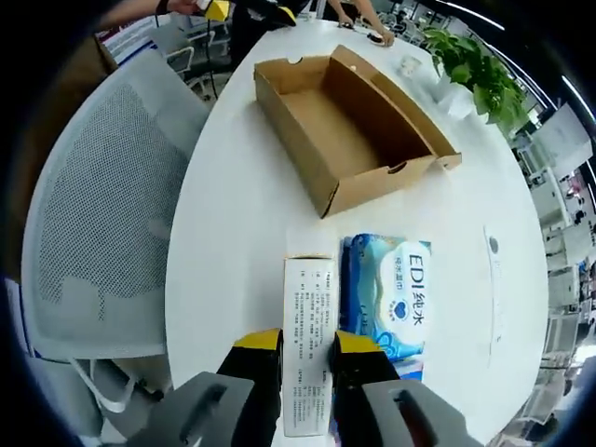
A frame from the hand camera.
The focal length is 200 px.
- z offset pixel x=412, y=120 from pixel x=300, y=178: 0.061 meters
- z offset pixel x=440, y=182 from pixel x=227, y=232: 0.070 meters
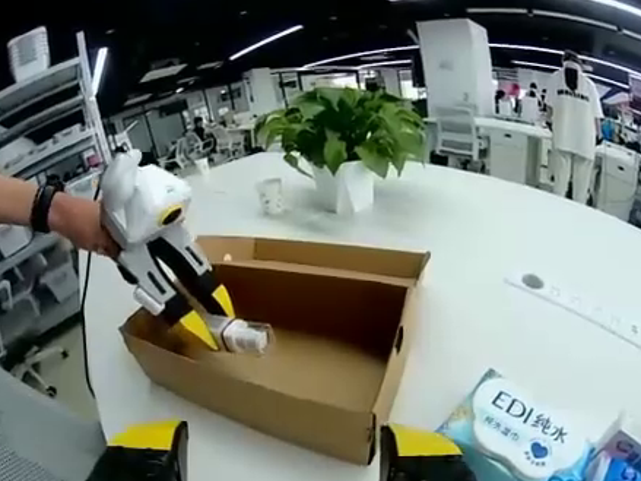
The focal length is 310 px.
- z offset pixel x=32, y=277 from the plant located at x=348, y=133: 1.004 meters
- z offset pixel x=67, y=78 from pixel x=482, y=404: 1.270 meters
